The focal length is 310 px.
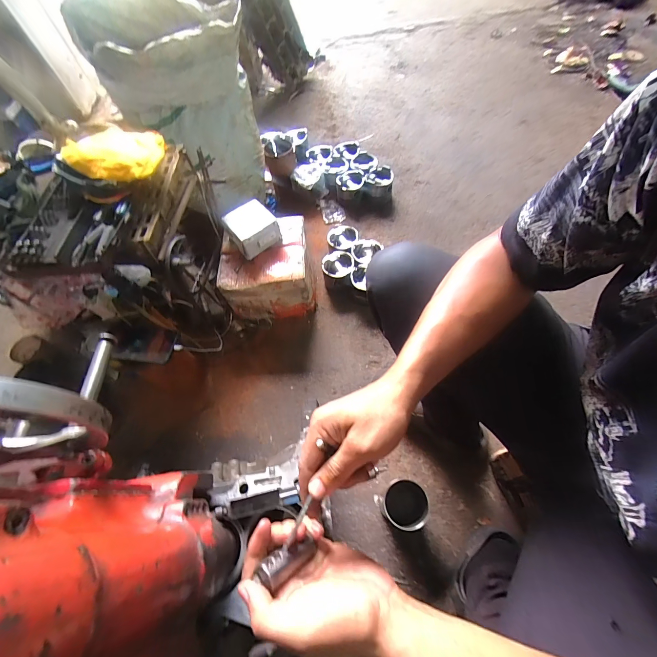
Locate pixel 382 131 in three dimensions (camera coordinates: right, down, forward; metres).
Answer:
(0.224, -0.812, 1.274)

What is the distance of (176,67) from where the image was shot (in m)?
0.742

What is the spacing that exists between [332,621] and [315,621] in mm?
12

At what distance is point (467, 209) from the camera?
1.030m

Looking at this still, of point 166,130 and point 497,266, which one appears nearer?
point 497,266

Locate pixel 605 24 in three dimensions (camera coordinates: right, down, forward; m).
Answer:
(1.318, -1.448, 1.469)

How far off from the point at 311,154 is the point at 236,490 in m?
1.125

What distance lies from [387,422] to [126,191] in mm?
665

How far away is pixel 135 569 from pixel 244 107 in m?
1.146

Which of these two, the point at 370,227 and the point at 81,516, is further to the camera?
the point at 370,227

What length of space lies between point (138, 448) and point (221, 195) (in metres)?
0.810

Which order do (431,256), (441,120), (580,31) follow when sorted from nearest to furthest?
(431,256), (441,120), (580,31)

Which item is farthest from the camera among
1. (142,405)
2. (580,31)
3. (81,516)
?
(580,31)

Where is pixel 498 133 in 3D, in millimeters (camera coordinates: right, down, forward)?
(663, -763, 1208)

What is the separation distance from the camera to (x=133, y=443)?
0.696 m

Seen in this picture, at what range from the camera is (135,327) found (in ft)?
2.294

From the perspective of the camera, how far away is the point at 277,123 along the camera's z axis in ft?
4.911

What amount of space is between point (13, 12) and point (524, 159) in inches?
81.61

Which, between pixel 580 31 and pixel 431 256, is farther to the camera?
pixel 580 31

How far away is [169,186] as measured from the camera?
67.0 cm

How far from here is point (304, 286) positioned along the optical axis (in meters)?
0.760

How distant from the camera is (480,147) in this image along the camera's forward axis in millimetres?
1180

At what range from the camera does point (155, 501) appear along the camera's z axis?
333mm
